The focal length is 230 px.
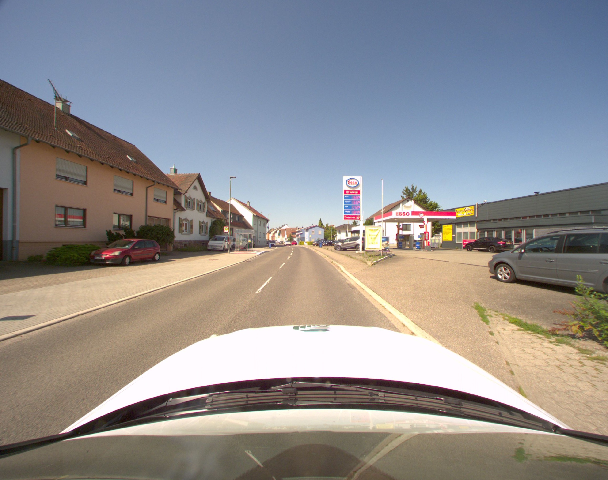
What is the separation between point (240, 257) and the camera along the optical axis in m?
20.3

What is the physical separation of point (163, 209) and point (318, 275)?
20.2 metres

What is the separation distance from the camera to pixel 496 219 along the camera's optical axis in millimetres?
28385

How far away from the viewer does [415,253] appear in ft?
73.5

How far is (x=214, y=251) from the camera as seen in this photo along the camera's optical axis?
1052 inches

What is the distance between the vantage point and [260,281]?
8.44m

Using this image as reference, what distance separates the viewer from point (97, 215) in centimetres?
1611

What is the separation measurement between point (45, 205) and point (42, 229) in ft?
4.56

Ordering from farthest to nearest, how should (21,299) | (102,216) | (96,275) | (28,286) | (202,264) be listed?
(102,216)
(202,264)
(96,275)
(28,286)
(21,299)

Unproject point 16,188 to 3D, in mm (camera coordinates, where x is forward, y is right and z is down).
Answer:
(11841, -15181, -2606)

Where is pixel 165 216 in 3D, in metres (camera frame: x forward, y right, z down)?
(23.07, -14.44, -2.22)

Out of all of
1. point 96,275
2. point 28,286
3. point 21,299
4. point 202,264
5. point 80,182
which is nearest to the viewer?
point 21,299

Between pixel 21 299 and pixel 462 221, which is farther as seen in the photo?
pixel 462 221

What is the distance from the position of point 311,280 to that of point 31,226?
1601 centimetres

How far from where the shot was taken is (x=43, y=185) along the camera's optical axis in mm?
13022

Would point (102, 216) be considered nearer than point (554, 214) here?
Yes

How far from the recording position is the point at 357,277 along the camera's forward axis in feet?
29.1

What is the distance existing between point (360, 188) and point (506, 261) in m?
15.3

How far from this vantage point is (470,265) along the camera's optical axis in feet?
36.7

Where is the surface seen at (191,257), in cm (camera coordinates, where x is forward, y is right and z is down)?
(1879, -964, 151)

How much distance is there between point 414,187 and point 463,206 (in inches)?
1242

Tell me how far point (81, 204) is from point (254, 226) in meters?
36.8

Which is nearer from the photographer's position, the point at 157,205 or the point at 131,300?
the point at 131,300
